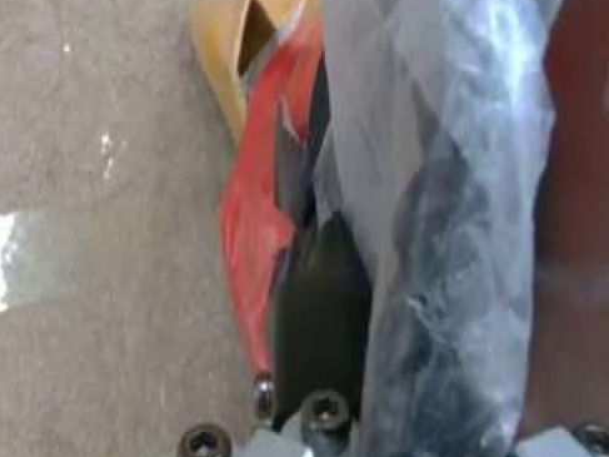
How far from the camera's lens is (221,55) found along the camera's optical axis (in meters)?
0.33

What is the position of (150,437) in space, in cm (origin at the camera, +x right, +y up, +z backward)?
(-9.2, -9.4, -36.1)

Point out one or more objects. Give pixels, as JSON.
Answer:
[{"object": "red wrapper", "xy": [256, 224]}]

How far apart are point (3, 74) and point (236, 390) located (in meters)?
0.20

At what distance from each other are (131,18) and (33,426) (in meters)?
0.19

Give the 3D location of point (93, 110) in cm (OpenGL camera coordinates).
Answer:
(-12.8, 5.3, -37.1)

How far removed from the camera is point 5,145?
14.07 inches

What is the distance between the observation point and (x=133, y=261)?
36.8 centimetres

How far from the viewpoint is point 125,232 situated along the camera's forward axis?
1.209ft

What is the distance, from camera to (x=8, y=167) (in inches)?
14.04

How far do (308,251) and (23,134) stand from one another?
0.29 meters

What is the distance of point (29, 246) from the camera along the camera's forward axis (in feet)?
1.17

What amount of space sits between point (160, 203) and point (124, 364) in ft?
0.25

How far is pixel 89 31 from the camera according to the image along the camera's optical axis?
1.228 ft

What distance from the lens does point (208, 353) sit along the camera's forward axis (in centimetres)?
37.3
